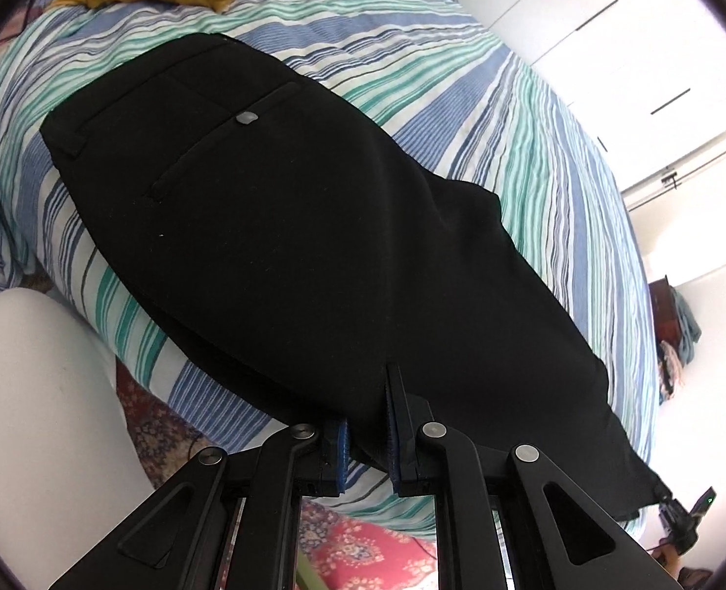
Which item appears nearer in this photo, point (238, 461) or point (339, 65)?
point (238, 461)

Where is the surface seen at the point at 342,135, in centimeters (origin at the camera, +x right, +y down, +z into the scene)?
(-1.3, -10.4, 17.8)

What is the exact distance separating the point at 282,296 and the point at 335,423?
0.193 feet

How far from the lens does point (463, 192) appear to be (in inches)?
9.96

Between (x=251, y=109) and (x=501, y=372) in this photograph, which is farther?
(x=501, y=372)

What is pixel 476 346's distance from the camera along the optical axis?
0.670 ft

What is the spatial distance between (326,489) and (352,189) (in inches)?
5.78

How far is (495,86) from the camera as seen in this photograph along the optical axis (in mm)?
507

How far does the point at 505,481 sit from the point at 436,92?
0.43 m

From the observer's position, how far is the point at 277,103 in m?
0.17

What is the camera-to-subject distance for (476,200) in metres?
0.26

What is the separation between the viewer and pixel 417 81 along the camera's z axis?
12.74 inches

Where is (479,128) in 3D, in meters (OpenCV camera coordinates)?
(0.167, -0.239, 0.362)

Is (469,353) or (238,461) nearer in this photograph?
(238,461)

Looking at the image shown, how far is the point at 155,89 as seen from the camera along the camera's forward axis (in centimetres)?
13.1

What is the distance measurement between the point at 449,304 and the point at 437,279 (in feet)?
0.06

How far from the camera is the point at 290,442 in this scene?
2.84 inches

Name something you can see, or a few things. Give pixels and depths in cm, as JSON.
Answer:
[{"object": "patterned red rug", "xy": [368, 552], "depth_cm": 53.3}]
